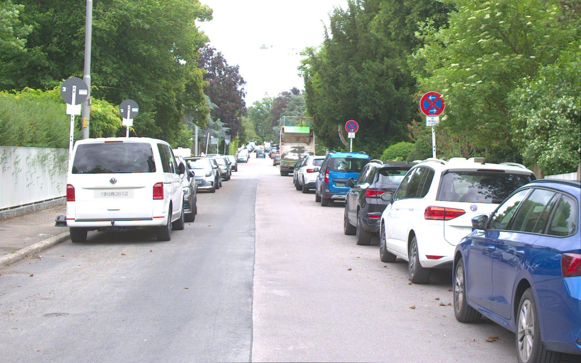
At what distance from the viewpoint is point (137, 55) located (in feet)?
135

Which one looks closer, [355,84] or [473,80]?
[473,80]

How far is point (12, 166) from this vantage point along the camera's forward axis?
23436 millimetres

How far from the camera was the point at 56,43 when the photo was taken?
38281 mm

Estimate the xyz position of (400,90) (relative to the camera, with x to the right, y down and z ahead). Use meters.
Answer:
(6.16, -4.77, 57.27)

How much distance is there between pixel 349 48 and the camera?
5958cm

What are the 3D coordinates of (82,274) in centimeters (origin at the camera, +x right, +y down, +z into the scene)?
(-282, 131, 1417)

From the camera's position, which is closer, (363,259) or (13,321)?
(13,321)

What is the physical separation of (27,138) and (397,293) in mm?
14522

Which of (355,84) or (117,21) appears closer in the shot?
(117,21)

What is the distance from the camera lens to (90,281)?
43.4 feet

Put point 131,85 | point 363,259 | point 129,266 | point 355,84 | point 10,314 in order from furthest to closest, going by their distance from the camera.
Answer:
1. point 355,84
2. point 131,85
3. point 363,259
4. point 129,266
5. point 10,314

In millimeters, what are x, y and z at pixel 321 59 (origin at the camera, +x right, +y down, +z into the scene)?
(1905, -6784, 59708)

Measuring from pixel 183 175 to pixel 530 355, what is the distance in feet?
46.2

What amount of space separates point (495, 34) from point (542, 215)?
15.4 metres

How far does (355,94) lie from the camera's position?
57.8m

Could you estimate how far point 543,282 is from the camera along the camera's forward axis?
24.5ft

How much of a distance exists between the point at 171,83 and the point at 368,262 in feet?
107

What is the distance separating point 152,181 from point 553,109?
8364mm

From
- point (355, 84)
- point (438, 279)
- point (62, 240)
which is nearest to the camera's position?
point (438, 279)

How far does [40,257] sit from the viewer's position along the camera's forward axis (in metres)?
16.7

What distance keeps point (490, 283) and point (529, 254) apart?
4.40 ft

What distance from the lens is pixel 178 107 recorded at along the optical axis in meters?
50.6
